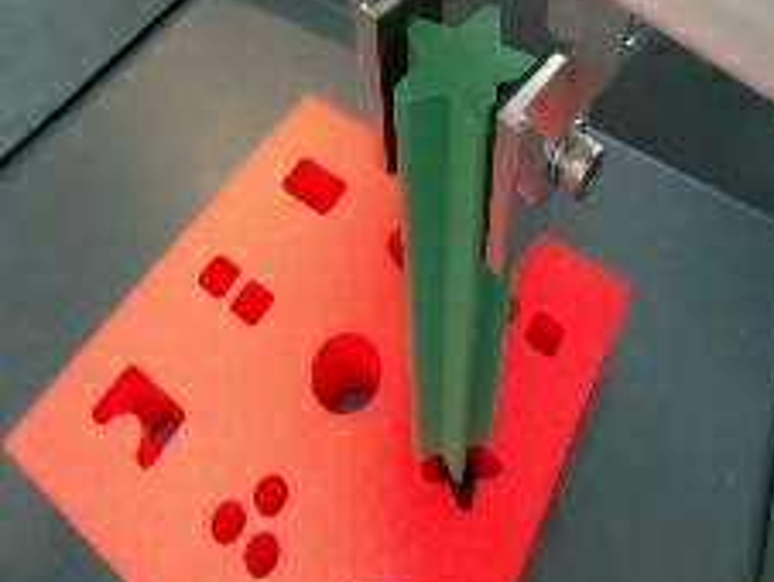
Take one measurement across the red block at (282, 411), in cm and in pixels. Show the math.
Real span ≈ 22.3 cm
Edges: (118, 312), (522, 556)
Span in pixels = √((522 - 118)² + (556 - 312)²) = 472 px
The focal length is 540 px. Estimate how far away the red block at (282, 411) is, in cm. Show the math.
Distance = focal length · real span / span in pixels = 540 · 22.3 / 472 = 25.5 cm
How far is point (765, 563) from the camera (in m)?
0.270
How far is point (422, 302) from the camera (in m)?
0.165
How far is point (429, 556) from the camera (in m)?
0.229
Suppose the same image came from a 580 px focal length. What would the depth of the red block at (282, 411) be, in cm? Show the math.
Distance = focal length · real span / span in pixels = 580 · 22.3 / 472 = 27.4 cm
